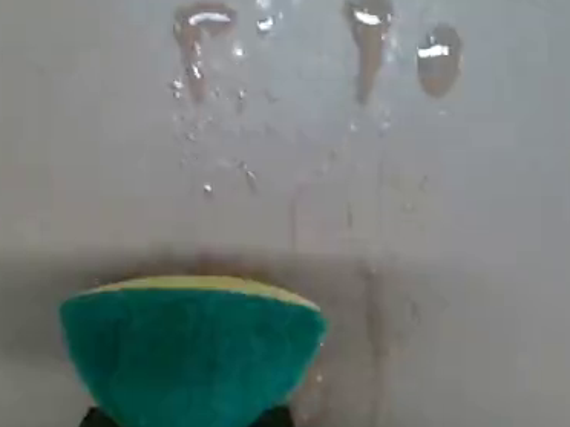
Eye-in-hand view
distance the point at (276, 332) to the point at (245, 60) (cm):
8
direct distance the point at (435, 83)–the point at (452, 343) (cm):
7
the point at (58, 167) ↔ the point at (385, 371) distance (cm):
11
camera-to-point at (160, 147) distance (cm):
17
the point at (58, 167) distance from lens (cm):
16
greater camera distance (the point at (385, 371), the point at (276, 332)):
point at (385, 371)
the point at (452, 343) depth estimate (cm):
17
the point at (435, 83) observed depth (cm):
17
